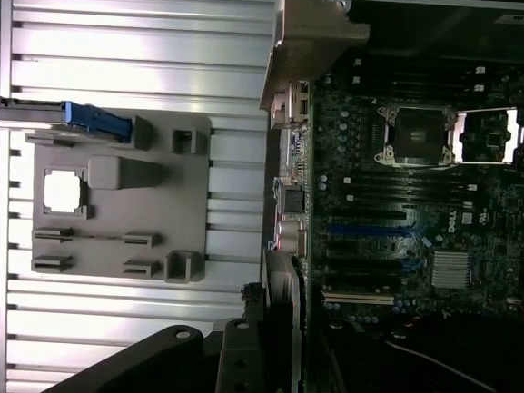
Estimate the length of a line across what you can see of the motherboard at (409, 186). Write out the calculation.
Real size ≈ 30.4 cm
Edge pixels: (403, 314), (416, 60)
Size in the image = √((416 − 403)² + (314 − 60)²) = 254 px
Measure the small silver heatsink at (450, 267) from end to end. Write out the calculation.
Real size ≈ 4.4 cm
Edge pixels: (450, 251), (450, 288)
Size in the image = 288 − 251 = 37 px
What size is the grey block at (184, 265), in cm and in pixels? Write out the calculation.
Real size ≈ 3.9 cm
Edge pixels: (184, 250), (184, 282)
Size in the image = 282 − 250 = 32 px
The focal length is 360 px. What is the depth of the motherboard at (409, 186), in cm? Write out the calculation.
Depth = focal length × real size ÷ size in the image = 360 × 30.4 ÷ 254 = 43.1 cm
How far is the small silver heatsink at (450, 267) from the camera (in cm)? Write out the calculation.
Depth = focal length × real size ÷ size in the image = 360 × 4.4 ÷ 37 = 42.8 cm
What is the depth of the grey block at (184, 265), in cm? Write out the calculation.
Depth = focal length × real size ÷ size in the image = 360 × 3.9 ÷ 32 = 43.9 cm
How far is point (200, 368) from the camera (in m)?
0.096
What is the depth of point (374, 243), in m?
0.431
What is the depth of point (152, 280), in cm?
45.7
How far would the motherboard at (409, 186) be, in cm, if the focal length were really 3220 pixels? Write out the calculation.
Depth = focal length × real size ÷ size in the image = 3220 × 30.4 ÷ 254 = 385.4 cm
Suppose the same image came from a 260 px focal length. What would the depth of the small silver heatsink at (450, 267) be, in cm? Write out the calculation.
Depth = focal length × real size ÷ size in the image = 260 × 4.4 ÷ 37 = 30.9 cm
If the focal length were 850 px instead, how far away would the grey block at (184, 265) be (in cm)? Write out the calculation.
Depth = focal length × real size ÷ size in the image = 850 × 3.9 ÷ 32 = 103.6 cm
